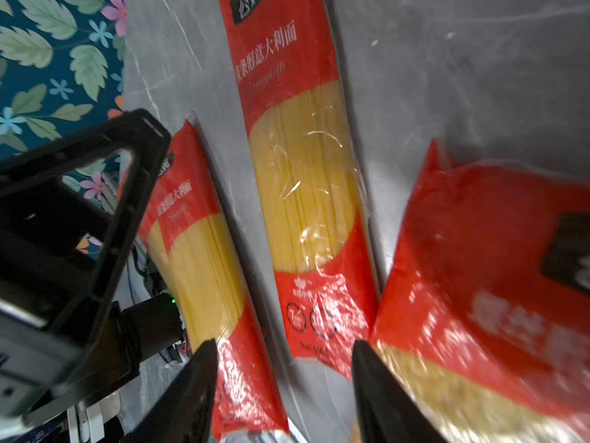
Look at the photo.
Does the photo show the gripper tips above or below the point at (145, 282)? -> below
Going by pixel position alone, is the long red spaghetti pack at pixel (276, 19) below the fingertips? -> no
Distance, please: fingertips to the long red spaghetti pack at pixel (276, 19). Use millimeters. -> 182 mm
